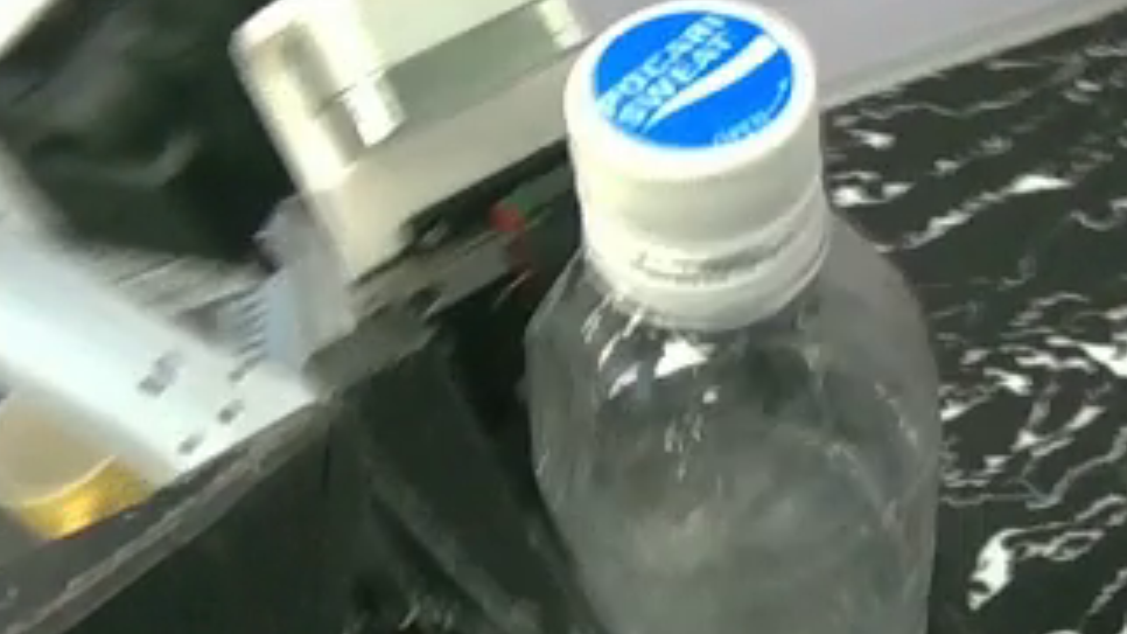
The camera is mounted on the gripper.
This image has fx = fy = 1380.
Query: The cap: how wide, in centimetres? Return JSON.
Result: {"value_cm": 3}
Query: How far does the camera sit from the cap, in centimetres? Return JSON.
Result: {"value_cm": 15}
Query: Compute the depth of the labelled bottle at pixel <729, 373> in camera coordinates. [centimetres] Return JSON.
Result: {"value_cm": 17}
